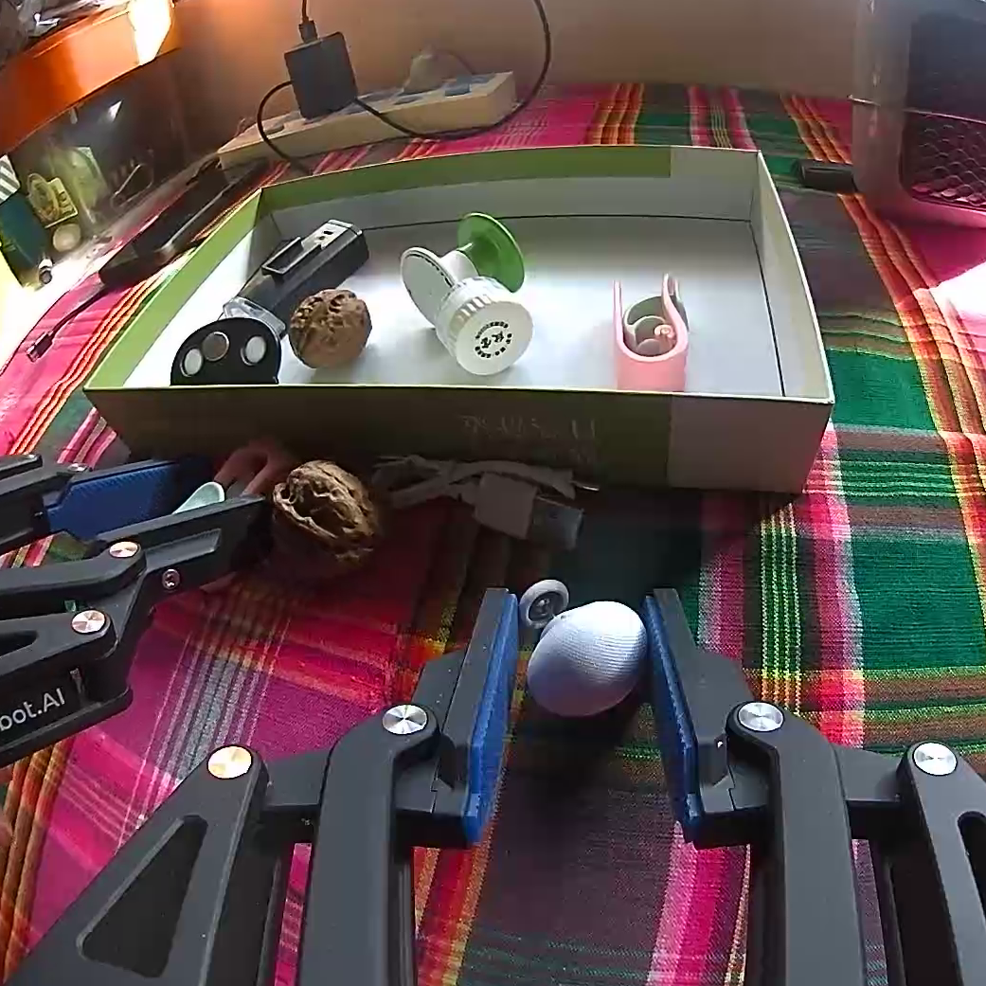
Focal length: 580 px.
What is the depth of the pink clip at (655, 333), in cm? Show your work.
Actual span ≈ 2.1 cm
Endpoints: (614, 333), (688, 333)
Span in the image = 688 - 614 = 74 px
Depth = focal length * actual span / span in the image = 580 * 2.1 / 74 = 16.5 cm
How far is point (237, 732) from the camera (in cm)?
11.5
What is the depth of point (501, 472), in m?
0.143
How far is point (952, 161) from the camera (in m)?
0.203
